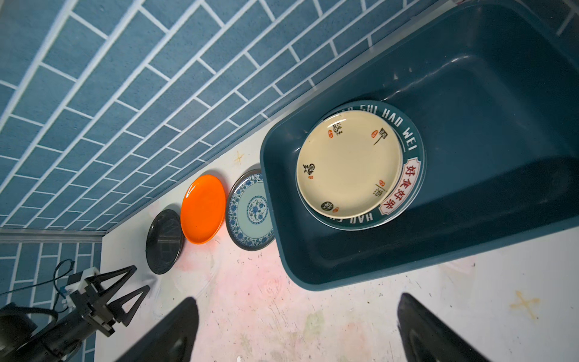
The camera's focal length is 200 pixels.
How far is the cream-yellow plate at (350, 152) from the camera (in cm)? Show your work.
Physical size ~ 15.0 cm
Edges: (313, 129), (383, 199)
Size in the image = sqrt((383 - 313)**2 + (199 - 129)**2) = 99 px
Distance = focal length * physical size / size in the image = 200 * 15.0 / 99 = 30.3 cm
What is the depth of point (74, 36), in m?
0.260
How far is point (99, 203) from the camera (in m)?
0.601
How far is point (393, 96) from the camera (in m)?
0.323
